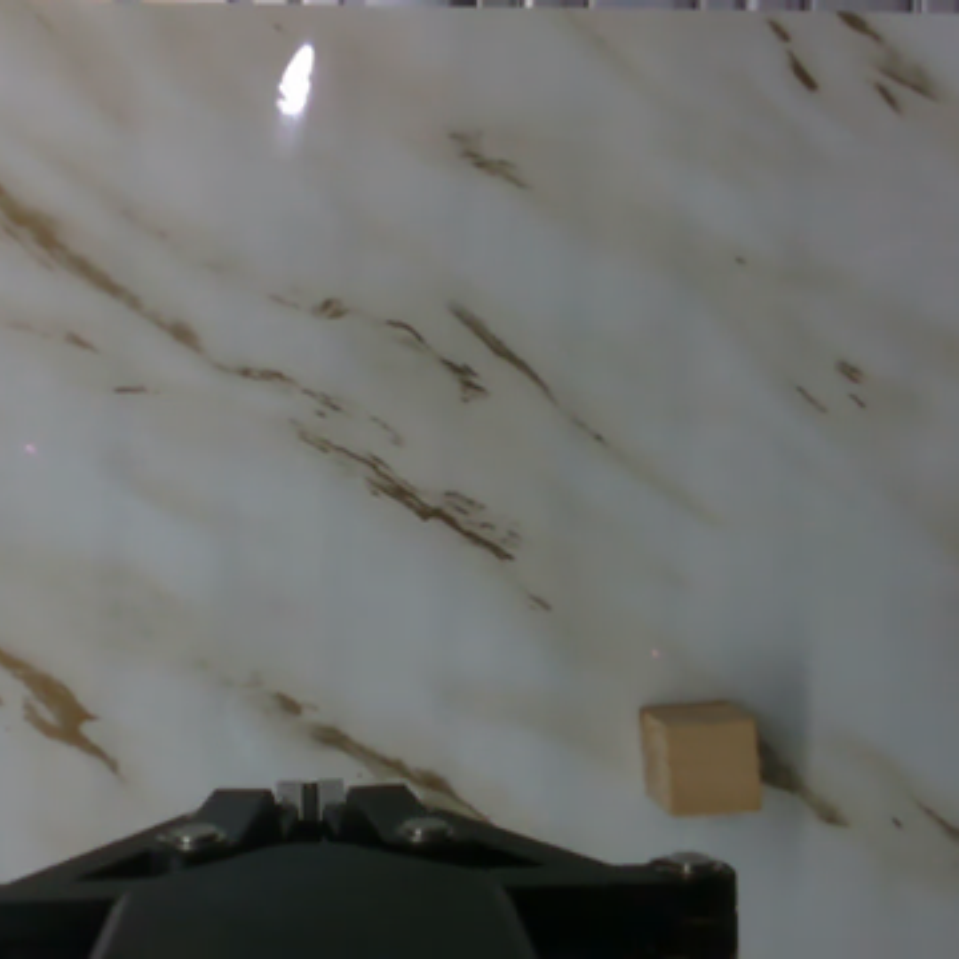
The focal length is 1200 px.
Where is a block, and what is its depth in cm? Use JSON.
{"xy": [701, 733], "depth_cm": 38.9}
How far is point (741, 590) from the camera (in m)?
0.421
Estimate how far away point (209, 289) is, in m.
0.421
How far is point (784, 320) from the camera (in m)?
0.423
